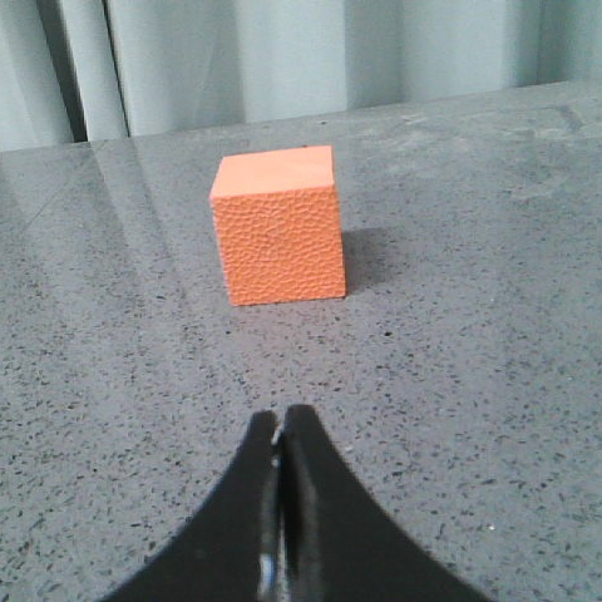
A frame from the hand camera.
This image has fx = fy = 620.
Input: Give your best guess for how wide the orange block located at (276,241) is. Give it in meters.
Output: about 0.058 m
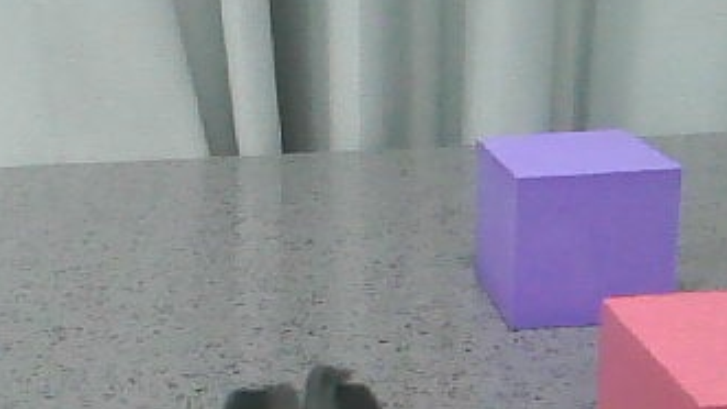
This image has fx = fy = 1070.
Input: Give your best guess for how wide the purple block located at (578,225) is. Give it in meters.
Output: about 0.082 m
